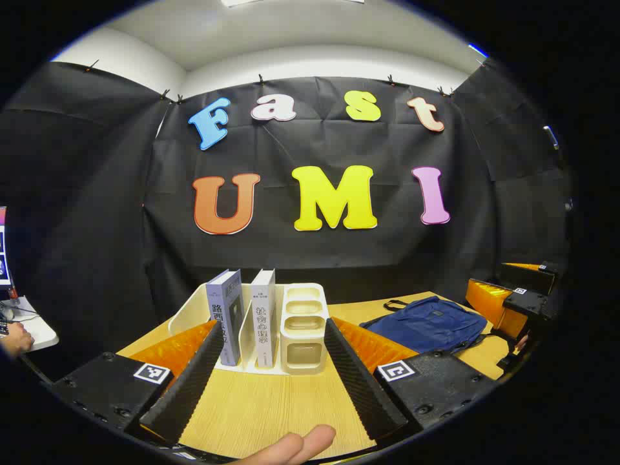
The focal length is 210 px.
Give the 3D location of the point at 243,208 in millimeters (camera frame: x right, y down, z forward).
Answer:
(-259, -107, 782)

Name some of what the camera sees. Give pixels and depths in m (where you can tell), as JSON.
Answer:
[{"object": "black cloth", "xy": [317, 252], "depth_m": 0.799}, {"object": "table", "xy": [266, 407]}, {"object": "books", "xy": [227, 316], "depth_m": 0.340}, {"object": "bookshelf", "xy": [305, 336], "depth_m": 0.335}]

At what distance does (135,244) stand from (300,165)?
2.662 feet

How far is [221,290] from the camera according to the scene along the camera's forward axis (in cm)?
32.5

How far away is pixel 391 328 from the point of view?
436 mm

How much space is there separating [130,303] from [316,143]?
1136 mm

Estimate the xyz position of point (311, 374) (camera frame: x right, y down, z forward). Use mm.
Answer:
(19, 337, 342)

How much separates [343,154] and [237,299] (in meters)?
0.739

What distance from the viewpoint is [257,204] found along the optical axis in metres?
0.791

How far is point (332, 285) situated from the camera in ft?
2.633

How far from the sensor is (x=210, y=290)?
1.053ft

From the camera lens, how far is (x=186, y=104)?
0.769 metres

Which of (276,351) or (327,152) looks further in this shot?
(327,152)

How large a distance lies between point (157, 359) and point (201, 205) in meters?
0.807

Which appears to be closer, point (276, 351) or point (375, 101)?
point (276, 351)

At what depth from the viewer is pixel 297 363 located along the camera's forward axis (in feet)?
1.135

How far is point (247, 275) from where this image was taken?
0.768 metres
